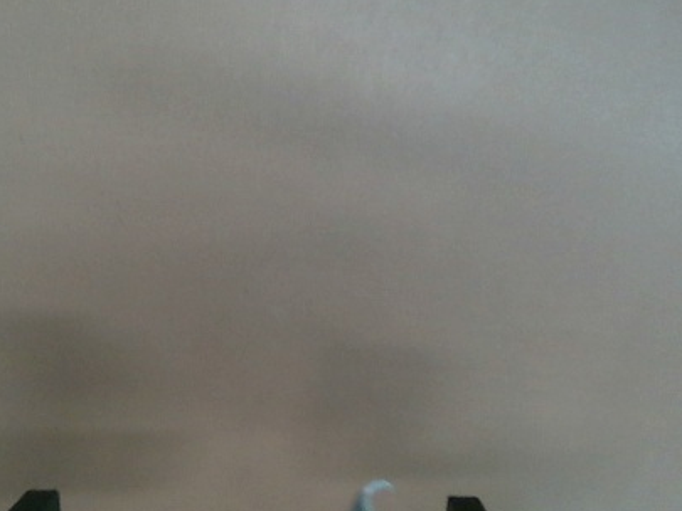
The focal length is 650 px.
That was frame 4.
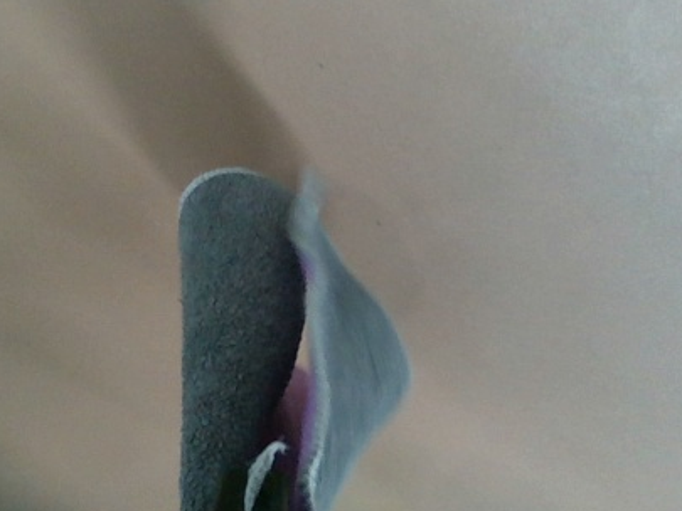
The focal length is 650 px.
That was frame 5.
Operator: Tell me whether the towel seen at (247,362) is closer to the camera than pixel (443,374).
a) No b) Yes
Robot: b
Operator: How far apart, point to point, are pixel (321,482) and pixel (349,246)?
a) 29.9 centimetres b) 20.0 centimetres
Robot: a
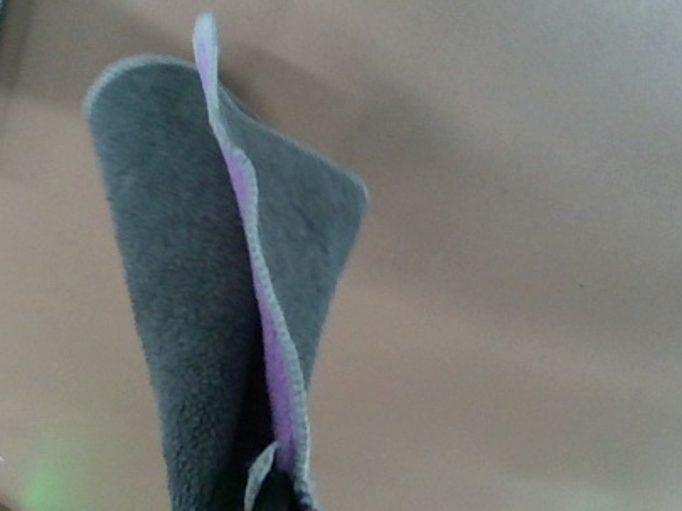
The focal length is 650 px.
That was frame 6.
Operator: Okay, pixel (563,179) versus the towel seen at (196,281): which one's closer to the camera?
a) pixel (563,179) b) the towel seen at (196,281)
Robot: b
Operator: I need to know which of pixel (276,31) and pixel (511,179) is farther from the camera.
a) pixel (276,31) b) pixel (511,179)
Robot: b
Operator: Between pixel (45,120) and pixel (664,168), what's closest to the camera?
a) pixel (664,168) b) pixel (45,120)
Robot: b
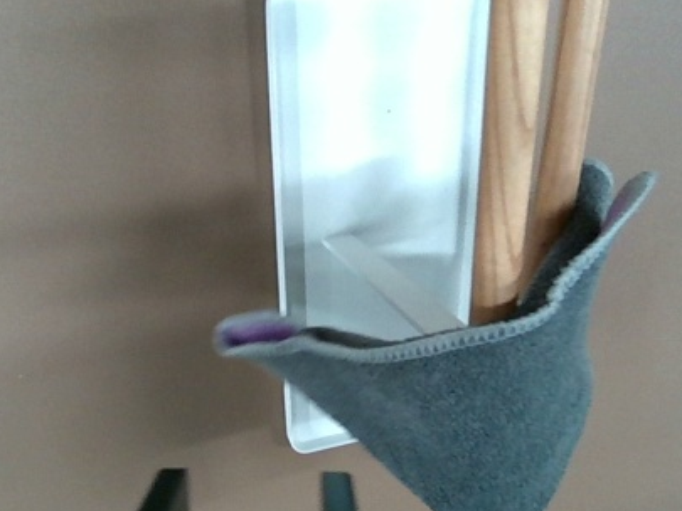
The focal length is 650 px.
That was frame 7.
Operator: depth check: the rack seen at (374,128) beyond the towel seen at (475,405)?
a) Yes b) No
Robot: a
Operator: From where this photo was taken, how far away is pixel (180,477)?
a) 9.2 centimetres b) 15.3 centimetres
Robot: b
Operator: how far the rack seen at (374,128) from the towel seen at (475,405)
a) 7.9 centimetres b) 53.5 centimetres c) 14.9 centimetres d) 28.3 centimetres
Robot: c
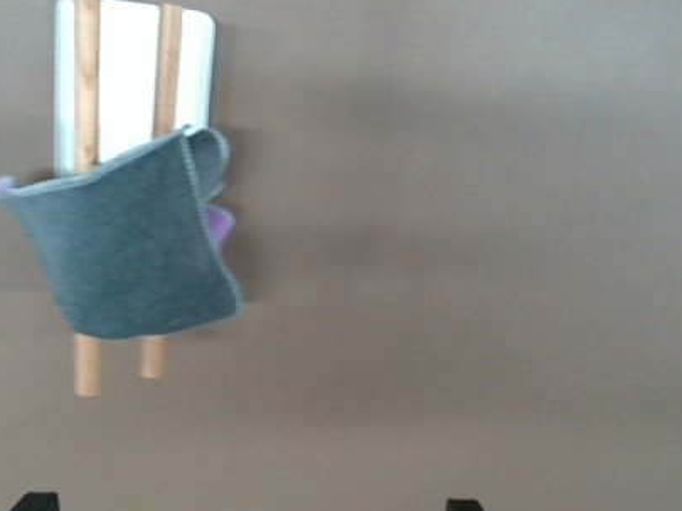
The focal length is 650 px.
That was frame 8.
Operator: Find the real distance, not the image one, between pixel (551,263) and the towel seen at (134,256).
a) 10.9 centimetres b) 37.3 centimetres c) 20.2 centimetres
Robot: b
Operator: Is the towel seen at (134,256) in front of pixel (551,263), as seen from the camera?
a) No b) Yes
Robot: b
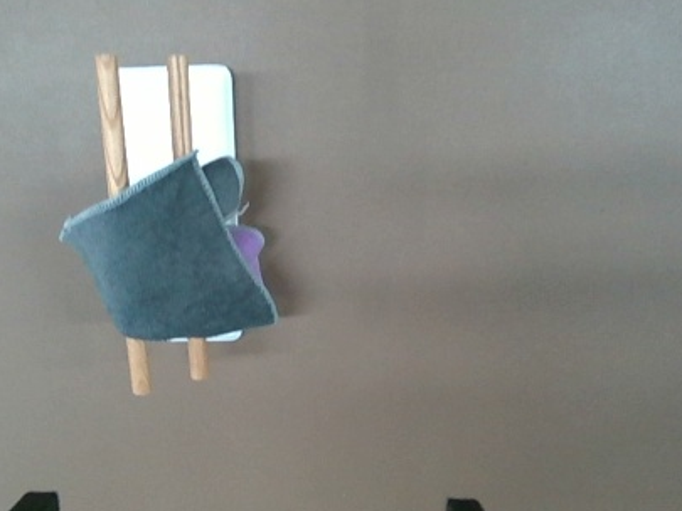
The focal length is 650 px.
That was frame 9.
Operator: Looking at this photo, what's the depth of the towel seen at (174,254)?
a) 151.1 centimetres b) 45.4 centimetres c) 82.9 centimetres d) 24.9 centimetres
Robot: b
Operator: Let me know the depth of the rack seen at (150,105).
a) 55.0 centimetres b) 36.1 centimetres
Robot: a
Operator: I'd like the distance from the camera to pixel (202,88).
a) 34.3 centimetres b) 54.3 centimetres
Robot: b
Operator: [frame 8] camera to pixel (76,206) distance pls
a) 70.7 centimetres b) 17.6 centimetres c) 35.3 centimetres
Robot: c
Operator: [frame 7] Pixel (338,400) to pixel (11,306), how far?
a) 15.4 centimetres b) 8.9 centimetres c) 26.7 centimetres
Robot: a
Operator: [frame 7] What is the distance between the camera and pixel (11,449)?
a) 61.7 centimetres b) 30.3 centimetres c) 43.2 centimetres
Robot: b
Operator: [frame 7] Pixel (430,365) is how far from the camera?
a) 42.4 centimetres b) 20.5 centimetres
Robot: b
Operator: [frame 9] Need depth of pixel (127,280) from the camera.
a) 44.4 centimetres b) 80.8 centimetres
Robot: a
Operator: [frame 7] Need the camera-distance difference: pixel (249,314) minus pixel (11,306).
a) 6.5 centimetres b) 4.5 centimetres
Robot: b
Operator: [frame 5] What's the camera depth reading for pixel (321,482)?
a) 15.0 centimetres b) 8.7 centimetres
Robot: a
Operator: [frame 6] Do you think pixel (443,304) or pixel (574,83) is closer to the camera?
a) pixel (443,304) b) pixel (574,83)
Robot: b
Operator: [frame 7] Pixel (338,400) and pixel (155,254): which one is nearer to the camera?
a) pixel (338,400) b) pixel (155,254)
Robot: a
